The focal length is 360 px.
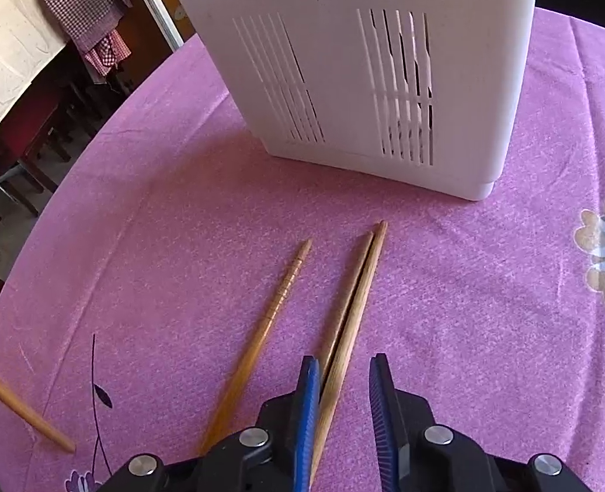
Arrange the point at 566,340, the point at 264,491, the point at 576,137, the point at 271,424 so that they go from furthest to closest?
the point at 576,137 > the point at 566,340 > the point at 271,424 > the point at 264,491

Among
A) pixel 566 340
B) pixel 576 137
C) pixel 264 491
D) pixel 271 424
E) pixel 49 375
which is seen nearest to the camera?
pixel 264 491

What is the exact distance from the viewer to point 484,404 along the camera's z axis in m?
0.115

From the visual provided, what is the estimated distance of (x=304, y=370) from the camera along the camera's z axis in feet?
0.363

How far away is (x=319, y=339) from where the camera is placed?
0.487ft

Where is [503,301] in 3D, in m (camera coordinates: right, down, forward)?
(0.084, 0.022, 0.133)

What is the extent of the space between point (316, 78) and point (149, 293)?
0.142m

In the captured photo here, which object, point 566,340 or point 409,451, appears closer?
point 409,451

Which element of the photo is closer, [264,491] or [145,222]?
[264,491]

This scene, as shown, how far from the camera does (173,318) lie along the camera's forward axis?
0.578 feet

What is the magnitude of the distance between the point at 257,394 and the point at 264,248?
7.2cm

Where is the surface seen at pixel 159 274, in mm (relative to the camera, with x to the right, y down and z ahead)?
(-82, 15, 194)

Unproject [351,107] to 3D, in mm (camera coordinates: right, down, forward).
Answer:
(20, -59, 144)

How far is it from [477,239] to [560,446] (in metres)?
0.098

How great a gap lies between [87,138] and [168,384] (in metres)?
2.333

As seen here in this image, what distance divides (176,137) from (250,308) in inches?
6.58

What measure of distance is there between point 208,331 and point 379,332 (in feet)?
0.265

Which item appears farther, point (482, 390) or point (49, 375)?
point (49, 375)

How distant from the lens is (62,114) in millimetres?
1494

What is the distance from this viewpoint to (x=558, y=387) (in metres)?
0.107

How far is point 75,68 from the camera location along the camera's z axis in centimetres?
164.0

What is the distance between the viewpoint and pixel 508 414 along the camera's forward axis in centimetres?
11.0

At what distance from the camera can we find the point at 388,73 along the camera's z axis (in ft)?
0.389
